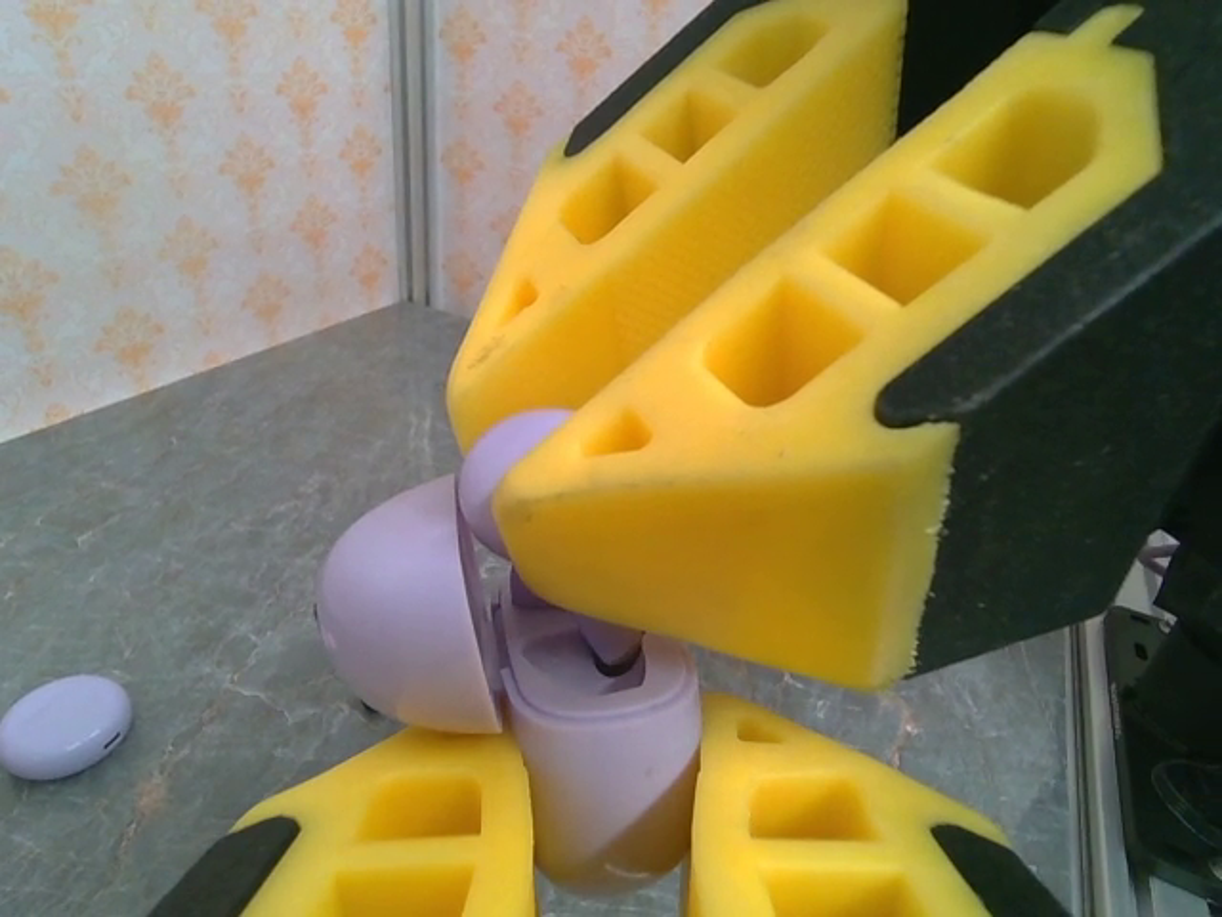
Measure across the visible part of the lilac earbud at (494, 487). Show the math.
Real size ≈ 1.3 cm
Endpoints: (475, 531), (530, 411)
Size in the image = √((530 - 475)² + (531 - 411)²) = 132 px
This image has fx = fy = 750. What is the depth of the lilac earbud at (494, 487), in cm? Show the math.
Distance from the camera = focal length × real size / size in the image = 750 × 1.3 / 132 = 7.4 cm
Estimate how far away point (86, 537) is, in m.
0.458
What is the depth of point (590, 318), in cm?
7.8
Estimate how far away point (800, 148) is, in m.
0.077
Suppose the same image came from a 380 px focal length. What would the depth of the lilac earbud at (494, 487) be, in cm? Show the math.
Distance from the camera = focal length × real size / size in the image = 380 × 1.3 / 132 = 3.7 cm
